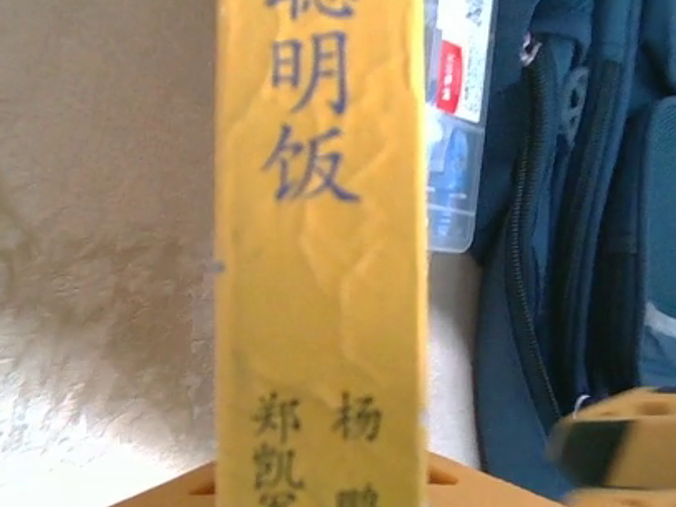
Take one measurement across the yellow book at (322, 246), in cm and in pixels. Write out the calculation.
Actual size ≈ 1.6 cm
Edges: (216, 246), (424, 246)
Size in the image = 424 - 216 = 208 px
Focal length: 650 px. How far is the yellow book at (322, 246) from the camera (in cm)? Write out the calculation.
Depth = focal length · actual size / size in the image = 650 · 1.6 / 208 = 5.0 cm
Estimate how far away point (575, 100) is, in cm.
24.5
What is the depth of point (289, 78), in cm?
5.2
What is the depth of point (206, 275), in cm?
17.7
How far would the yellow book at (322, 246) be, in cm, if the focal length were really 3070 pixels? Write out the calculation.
Depth = focal length · actual size / size in the image = 3070 · 1.6 / 208 = 23.6 cm
